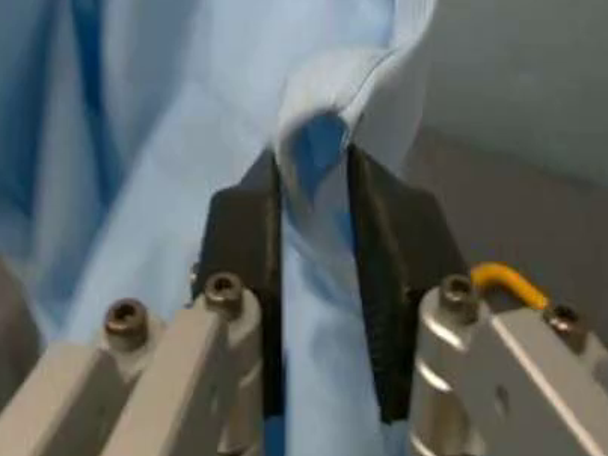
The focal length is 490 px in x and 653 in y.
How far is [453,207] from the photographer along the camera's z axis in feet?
1.591

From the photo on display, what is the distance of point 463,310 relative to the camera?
92 mm

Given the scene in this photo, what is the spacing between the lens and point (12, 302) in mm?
425

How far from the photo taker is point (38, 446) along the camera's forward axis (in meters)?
0.065
